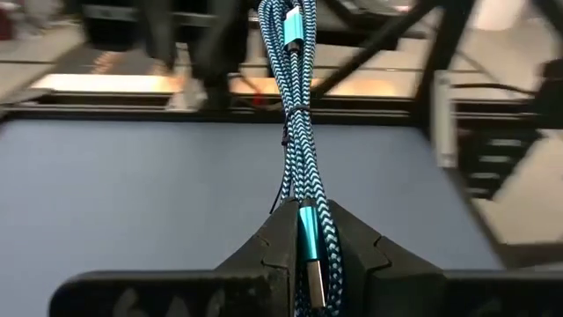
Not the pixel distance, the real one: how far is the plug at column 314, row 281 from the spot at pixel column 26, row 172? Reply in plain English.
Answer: Straight-line distance, the plug at column 314, row 281 to the spot at pixel column 26, row 172: 50.1 cm.
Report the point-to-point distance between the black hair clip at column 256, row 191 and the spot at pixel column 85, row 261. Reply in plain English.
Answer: I can't spot any black hair clip.
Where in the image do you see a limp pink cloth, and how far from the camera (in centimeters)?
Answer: I don't see a limp pink cloth.
